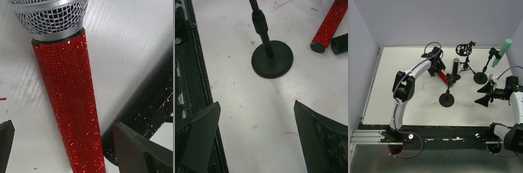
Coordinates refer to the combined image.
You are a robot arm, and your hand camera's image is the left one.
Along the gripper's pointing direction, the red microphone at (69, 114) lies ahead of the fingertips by 0.02 m.
